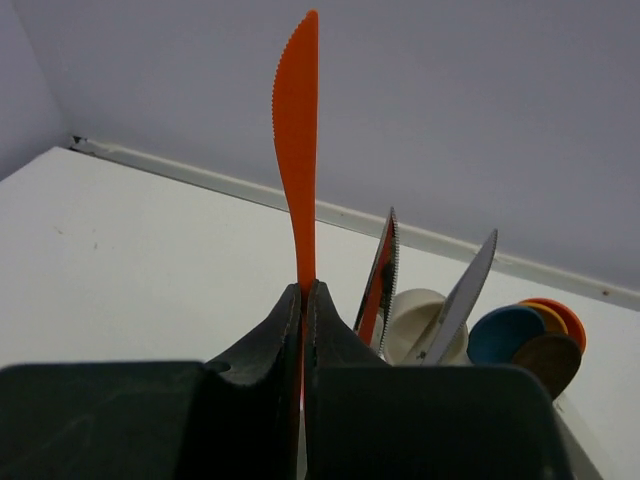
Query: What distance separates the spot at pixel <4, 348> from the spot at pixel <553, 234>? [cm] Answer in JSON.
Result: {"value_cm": 56.9}
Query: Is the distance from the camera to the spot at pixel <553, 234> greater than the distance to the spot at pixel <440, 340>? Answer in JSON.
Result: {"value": true}
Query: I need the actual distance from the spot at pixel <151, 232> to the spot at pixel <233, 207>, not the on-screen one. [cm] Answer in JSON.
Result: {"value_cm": 10.1}
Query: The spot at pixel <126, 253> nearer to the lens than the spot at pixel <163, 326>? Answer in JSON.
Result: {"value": false}
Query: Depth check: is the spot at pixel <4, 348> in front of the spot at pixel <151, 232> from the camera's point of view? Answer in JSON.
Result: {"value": true}
